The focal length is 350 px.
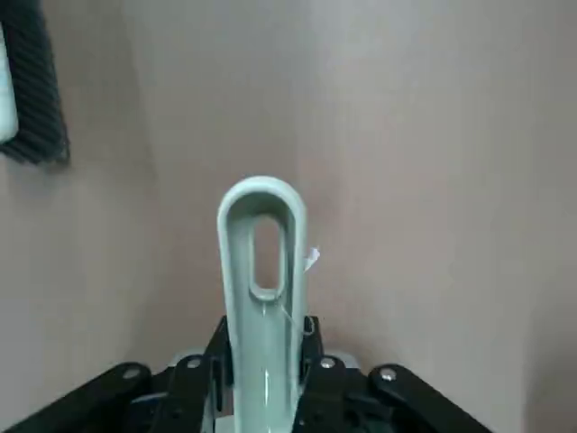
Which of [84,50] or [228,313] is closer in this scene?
[228,313]

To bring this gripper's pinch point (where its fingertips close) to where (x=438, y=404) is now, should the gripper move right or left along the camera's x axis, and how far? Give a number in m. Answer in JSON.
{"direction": "right", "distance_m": 0.046}

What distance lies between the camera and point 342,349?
10.27 inches

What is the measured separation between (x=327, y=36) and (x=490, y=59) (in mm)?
119

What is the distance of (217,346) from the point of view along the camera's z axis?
0.122 metres

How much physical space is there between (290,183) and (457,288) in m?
0.145

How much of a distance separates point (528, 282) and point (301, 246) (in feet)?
0.719

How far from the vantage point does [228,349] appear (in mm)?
129

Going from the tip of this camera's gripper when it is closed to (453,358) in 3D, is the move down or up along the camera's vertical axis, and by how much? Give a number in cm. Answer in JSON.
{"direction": "down", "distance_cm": 5.1}

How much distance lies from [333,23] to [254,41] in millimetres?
59

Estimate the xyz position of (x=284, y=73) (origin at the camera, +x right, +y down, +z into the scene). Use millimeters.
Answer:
(-4, -109, 257)

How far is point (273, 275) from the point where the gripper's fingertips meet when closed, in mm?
81

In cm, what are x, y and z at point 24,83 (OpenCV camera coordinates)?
(-18.8, -9.8, 24.6)

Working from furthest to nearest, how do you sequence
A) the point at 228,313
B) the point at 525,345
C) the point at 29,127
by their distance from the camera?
the point at 525,345 → the point at 29,127 → the point at 228,313

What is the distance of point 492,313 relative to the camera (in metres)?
0.255

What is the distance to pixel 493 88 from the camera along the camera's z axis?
0.822ft

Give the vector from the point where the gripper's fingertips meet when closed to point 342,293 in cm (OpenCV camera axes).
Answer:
(4.7, 0.3, 10.4)

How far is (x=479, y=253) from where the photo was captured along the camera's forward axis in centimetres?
25.4

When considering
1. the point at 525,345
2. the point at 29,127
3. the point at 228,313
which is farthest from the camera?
the point at 525,345

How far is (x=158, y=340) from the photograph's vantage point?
26.8 centimetres

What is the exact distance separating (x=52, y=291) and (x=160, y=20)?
22.4 centimetres

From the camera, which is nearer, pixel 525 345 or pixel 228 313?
pixel 228 313

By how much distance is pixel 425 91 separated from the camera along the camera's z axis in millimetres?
253

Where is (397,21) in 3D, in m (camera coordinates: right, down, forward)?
(0.078, -0.145, 0.252)

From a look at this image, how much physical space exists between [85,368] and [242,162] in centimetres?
20.3

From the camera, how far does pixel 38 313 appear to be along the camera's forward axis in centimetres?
27.2

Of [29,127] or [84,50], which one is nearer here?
[29,127]
